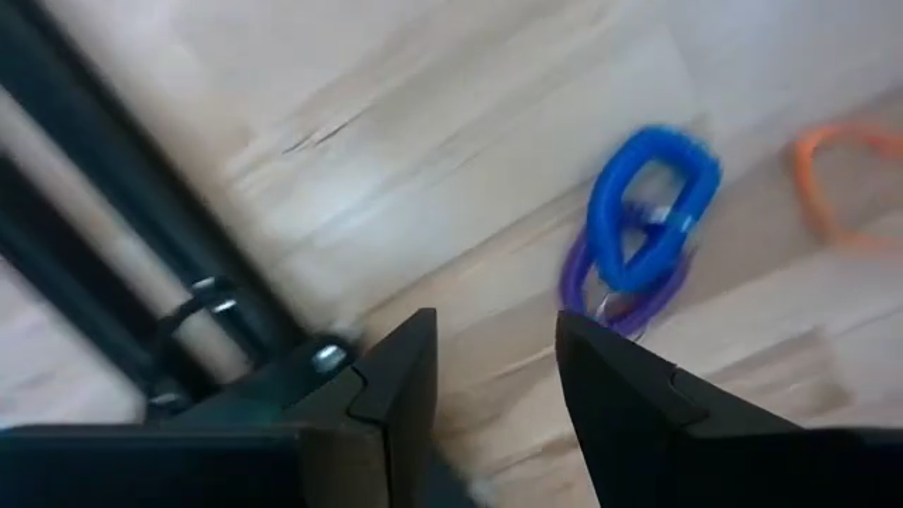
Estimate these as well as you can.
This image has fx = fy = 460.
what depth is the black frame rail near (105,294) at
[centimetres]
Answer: 18.1 centimeters.
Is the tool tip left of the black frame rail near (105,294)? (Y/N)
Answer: N.
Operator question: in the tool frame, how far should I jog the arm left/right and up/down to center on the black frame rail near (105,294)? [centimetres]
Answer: Left by 15.0 centimeters / down by 2.0 centimeters.
